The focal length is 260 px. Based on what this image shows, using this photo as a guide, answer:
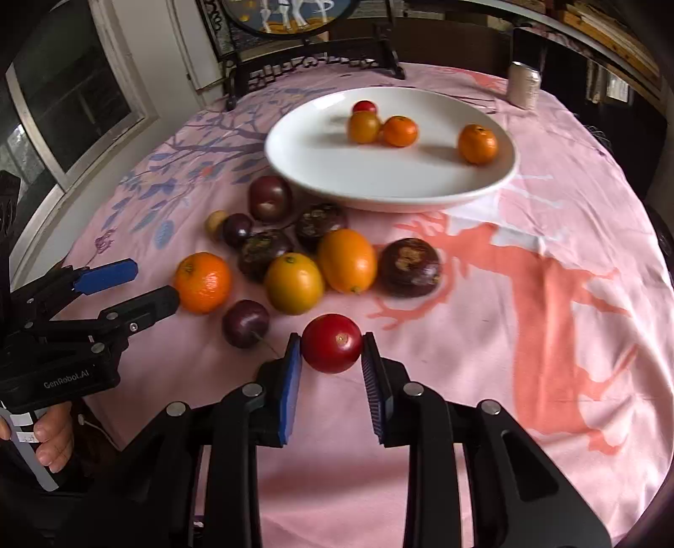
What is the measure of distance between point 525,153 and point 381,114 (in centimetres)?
19.1

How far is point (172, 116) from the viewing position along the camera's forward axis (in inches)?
39.54

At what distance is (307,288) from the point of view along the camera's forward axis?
0.471 feet

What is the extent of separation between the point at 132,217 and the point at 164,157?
175mm

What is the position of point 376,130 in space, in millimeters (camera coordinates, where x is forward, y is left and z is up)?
(230, -44, 145)

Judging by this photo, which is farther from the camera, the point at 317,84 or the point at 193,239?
the point at 317,84

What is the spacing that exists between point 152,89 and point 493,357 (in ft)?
5.175

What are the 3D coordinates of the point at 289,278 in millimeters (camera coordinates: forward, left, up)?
(142, 24, -2)

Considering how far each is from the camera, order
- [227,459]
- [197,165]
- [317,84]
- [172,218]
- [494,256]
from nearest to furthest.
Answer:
1. [227,459]
2. [494,256]
3. [172,218]
4. [197,165]
5. [317,84]

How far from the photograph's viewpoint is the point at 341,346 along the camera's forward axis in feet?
0.357

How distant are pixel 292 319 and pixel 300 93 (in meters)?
0.435

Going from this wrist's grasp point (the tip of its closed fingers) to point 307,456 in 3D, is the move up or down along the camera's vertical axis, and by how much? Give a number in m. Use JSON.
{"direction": "down", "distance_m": 0.059}

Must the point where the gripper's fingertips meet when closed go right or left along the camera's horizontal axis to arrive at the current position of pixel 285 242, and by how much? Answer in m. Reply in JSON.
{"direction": "left", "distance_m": 0.033}

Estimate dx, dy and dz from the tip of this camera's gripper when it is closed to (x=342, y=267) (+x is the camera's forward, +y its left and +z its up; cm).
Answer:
(1.7, -0.4, 4.1)

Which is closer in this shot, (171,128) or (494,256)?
(494,256)

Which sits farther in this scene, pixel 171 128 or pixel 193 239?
pixel 171 128

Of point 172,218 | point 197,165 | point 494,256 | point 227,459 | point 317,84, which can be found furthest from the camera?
point 317,84

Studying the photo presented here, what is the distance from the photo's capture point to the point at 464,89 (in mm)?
353

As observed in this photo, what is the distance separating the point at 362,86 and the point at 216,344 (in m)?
0.472

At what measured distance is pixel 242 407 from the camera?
67 millimetres

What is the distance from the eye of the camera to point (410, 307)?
154 millimetres

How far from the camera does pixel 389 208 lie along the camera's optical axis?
169 mm

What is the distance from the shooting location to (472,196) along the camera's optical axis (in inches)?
5.91

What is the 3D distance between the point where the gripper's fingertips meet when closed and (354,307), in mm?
37

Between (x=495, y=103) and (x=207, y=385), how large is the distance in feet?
1.783

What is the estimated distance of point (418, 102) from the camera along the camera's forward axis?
276mm

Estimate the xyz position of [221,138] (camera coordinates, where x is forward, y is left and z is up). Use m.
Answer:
(0.353, 0.183, 0.224)
